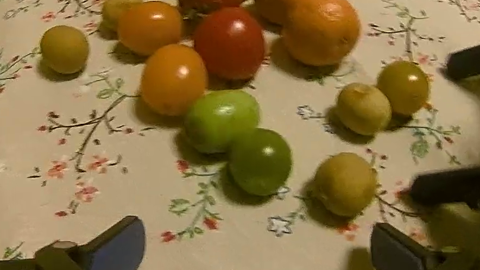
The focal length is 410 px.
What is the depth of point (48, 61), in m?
0.192
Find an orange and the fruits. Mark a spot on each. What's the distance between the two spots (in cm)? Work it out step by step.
Orange: pixel (320, 27), depth ≈ 20.2 cm
Fruits: pixel (227, 64), depth ≈ 19.9 cm
Offset across the image ≈ 5.2 cm
Depth offset = 20.2 - 19.9 = 0.3 cm
Distance = √(offset across the image² + depth offset²) = √(5.2² + 0.3²) = 5.2 cm
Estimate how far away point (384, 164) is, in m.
0.190
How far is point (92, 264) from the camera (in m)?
0.105
